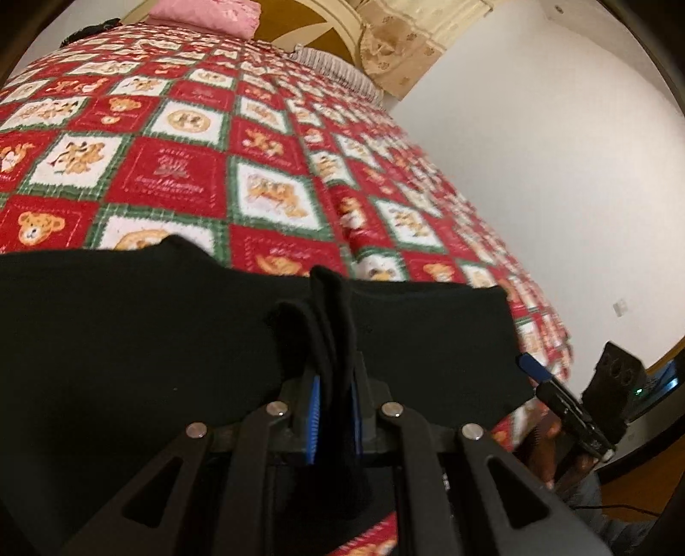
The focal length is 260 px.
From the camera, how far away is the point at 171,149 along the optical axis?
0.556ft

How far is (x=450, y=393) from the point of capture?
175mm

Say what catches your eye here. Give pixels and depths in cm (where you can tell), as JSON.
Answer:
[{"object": "black pants", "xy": [129, 325], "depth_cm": 8.6}, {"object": "white wall", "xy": [557, 171]}]

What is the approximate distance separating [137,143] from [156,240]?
11.9 centimetres

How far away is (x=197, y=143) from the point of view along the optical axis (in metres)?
0.193

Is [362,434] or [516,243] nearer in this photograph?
[362,434]

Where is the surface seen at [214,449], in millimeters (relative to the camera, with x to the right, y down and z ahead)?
(-35, 46, 60)

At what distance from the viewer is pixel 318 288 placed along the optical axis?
0.129 meters

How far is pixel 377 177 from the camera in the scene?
37.4 centimetres

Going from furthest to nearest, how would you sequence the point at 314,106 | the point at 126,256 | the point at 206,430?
the point at 314,106, the point at 126,256, the point at 206,430

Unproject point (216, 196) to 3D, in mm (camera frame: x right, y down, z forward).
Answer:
(-88, -72, 174)

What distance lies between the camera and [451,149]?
61.03 inches

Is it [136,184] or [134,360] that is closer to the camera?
[134,360]

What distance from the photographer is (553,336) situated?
0.393 m

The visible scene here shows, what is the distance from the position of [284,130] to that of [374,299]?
27.7 centimetres

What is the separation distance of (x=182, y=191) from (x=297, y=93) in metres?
0.514

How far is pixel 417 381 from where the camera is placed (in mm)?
161

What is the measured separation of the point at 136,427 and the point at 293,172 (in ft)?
0.850
